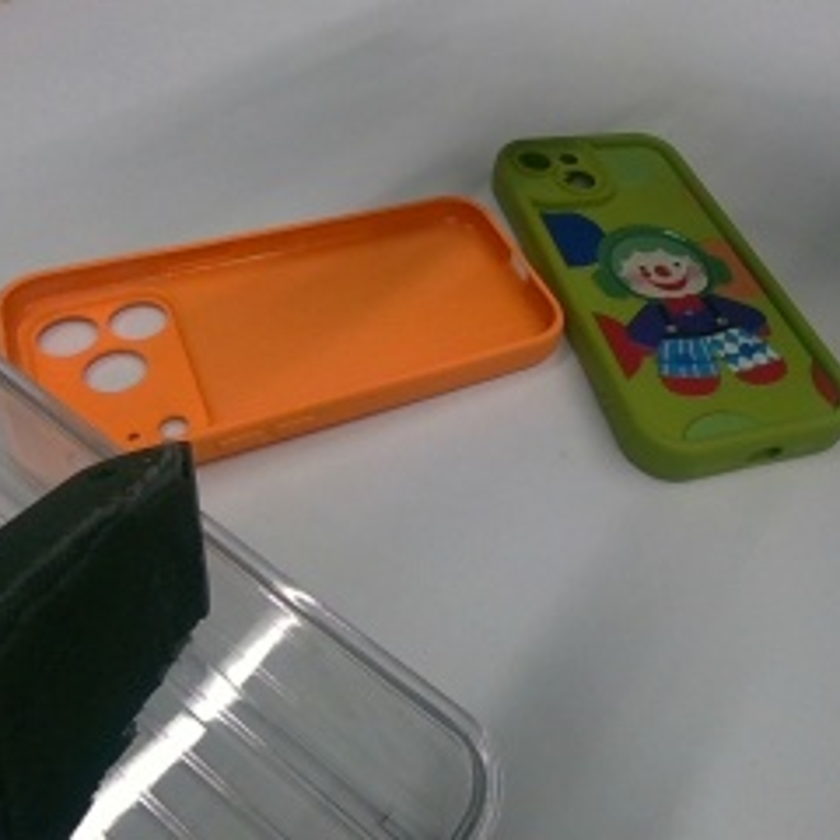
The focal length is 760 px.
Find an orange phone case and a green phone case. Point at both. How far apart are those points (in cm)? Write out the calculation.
Orange phone case: at (278, 323), depth ≈ 23.3 cm
Green phone case: at (673, 299), depth ≈ 24.7 cm
Offset in the image plane ≈ 12.5 cm
Depth offset = 24.7 - 23.3 = 1.4 cm
Straight-line distance = sqrt(offset in the image plane^2 + depth offset^2) = sqrt(12.5^2 + 1.4^2) = 12.6 cm
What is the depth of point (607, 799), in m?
0.16
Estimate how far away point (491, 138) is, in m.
0.31
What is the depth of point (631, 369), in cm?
22.5
